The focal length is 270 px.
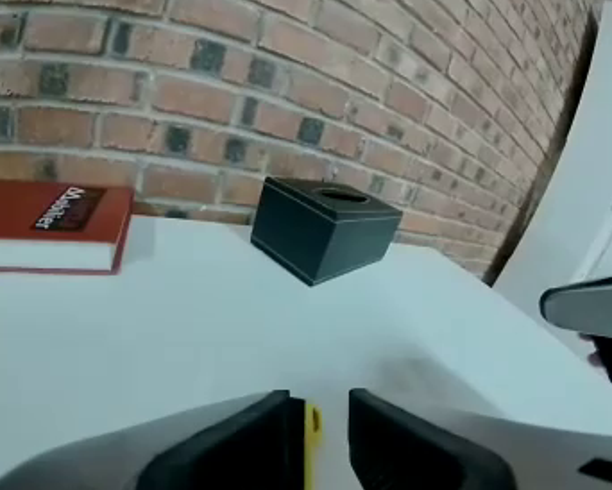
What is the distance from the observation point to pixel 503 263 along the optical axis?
1046mm

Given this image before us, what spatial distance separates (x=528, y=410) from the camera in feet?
0.68

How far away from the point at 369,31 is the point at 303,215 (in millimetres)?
333

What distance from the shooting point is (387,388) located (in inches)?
7.92

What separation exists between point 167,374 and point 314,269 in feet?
0.62

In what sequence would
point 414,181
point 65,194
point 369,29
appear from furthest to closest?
point 414,181 > point 369,29 > point 65,194

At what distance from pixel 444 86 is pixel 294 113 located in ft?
1.10

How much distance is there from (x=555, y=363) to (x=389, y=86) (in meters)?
0.54

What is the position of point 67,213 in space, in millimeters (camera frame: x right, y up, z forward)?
(-243, 35, 223)

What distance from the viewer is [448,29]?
41.2 centimetres

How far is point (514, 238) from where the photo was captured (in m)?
0.98

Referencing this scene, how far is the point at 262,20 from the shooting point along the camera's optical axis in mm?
304

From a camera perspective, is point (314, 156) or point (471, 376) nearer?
point (471, 376)

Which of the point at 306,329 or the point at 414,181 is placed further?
the point at 414,181

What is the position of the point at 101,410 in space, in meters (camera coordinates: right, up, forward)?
(-0.120, -0.095, 0.119)

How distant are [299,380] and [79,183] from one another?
0.37 m

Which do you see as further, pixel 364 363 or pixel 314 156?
pixel 314 156

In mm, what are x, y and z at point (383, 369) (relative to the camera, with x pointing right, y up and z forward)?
(69, -111, 221)

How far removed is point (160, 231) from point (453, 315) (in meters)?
0.42

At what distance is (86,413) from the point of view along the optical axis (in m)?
0.11

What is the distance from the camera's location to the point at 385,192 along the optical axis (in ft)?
1.78

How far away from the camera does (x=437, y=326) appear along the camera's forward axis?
12.36 inches

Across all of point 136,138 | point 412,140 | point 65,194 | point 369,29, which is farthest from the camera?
point 412,140
